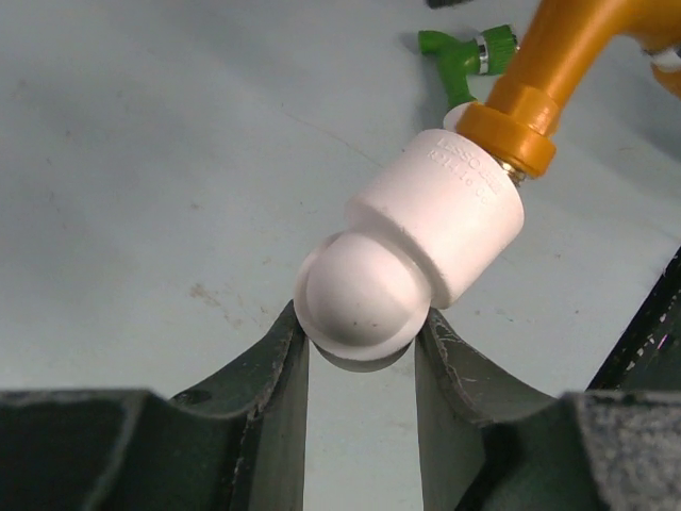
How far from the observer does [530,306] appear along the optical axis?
1.099 feet

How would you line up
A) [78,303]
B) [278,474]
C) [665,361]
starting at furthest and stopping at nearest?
[78,303], [665,361], [278,474]

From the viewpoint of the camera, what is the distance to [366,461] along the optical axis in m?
0.311

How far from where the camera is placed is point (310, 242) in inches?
14.25

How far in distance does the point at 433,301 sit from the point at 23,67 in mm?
484

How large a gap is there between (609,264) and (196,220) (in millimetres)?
328

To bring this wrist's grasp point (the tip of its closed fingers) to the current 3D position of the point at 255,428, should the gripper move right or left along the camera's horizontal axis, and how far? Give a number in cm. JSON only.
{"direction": "left", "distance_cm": 2.1}

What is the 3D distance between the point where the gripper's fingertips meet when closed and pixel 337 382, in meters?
0.194

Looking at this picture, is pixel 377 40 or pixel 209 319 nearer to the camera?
pixel 209 319

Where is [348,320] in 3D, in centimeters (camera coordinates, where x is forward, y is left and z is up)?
(10.3, -0.2, -1.5)

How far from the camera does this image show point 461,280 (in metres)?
0.105

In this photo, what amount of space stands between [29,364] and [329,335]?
0.335m

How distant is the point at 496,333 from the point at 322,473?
157 millimetres

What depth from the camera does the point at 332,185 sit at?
37.6cm

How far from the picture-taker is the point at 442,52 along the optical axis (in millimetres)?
384

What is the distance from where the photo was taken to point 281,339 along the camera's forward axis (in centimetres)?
11.1

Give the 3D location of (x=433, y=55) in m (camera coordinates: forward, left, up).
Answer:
(0.409, -0.085, 0.181)

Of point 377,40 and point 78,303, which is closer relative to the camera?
point 78,303

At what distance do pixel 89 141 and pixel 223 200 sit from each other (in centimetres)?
13.3

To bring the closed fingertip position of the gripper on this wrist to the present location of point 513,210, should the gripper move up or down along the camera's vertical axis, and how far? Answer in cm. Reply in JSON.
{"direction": "up", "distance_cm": 2.9}

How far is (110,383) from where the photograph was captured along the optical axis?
340 mm

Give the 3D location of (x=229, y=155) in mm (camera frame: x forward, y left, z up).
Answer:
(390, 92, 83)

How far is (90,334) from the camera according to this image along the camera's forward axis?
1.154 ft

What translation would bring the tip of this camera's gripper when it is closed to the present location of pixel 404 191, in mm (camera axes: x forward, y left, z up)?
(-45, -6, 33)

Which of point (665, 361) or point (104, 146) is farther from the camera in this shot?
point (104, 146)

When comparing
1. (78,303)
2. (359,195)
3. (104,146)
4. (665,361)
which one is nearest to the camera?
(359,195)

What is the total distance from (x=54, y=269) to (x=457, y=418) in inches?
15.03
